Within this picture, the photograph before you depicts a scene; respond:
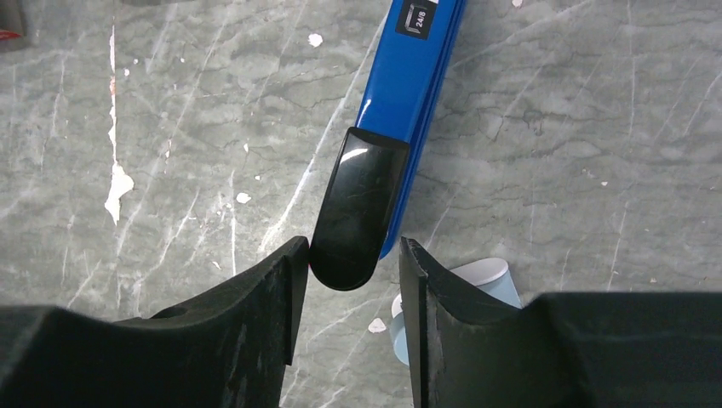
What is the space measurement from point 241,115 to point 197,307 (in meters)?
0.144

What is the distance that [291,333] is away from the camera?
116 mm

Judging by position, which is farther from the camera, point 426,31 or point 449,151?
point 449,151

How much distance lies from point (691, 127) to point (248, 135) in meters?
0.218

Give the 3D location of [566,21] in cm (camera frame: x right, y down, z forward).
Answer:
(9.1, -8.3, 16.8)

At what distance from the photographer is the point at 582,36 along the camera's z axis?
168mm

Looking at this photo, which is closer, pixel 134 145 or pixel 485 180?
pixel 485 180

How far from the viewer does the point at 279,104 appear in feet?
0.648

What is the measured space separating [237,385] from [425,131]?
11.4 cm

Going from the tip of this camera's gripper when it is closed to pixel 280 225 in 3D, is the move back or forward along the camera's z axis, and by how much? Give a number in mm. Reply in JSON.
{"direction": "forward", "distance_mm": 62}

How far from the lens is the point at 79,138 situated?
221mm

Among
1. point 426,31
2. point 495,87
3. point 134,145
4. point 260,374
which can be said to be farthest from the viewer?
point 134,145

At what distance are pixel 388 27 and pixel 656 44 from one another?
0.124 metres

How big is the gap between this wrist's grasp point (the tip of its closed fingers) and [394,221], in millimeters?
21

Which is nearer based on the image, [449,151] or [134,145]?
[449,151]

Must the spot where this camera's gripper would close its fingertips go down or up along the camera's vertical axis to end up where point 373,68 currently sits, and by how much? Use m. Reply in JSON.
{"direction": "up", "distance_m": 0.070}

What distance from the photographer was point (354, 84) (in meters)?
0.189

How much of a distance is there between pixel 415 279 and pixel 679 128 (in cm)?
15.9

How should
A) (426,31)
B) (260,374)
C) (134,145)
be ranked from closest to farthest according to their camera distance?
(260,374)
(426,31)
(134,145)

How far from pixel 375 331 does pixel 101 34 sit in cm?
23.0

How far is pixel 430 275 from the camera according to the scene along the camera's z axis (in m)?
0.100

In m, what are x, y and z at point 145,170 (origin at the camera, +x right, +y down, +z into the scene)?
(-0.133, -0.019, 0.219)

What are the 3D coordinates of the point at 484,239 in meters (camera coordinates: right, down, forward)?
(0.061, 0.020, 0.194)

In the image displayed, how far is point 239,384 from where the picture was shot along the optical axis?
71mm

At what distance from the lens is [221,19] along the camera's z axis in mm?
193

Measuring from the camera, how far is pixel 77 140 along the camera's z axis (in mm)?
222

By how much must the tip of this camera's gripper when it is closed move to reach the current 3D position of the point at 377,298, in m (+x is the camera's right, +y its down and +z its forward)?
(0.011, 0.036, 0.061)
